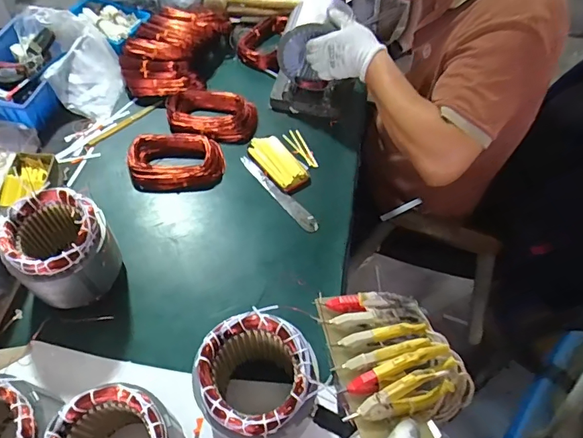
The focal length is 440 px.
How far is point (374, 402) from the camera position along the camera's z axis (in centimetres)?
42.8

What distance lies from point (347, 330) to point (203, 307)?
32.2 cm

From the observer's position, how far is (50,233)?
677 mm

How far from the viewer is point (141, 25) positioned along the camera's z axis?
107.9cm

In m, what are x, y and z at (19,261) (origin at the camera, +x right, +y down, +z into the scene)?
(-0.386, 0.060, 0.591)

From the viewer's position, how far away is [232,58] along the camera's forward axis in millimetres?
1159

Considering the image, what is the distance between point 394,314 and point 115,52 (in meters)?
0.922

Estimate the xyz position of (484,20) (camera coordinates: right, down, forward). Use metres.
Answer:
(0.329, -0.340, 0.806)

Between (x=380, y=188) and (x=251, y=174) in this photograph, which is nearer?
(x=251, y=174)

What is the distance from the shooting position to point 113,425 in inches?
24.29

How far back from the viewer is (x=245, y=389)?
2.199ft

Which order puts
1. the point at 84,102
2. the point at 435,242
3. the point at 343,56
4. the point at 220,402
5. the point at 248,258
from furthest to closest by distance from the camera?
1. the point at 435,242
2. the point at 84,102
3. the point at 343,56
4. the point at 248,258
5. the point at 220,402

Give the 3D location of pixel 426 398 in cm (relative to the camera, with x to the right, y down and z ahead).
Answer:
(13.3, 17.9, 45.8)

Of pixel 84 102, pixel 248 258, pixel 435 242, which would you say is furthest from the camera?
pixel 435 242

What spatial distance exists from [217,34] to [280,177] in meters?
0.500

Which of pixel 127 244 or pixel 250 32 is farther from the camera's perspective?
pixel 250 32

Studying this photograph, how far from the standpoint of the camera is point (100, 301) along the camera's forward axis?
2.409 ft

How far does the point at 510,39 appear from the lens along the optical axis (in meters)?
0.767

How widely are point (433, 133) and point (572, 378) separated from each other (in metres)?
0.499

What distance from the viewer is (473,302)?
4.445ft

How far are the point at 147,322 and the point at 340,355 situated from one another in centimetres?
37.7

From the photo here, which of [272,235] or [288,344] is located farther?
[272,235]

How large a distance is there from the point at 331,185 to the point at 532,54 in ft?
1.305
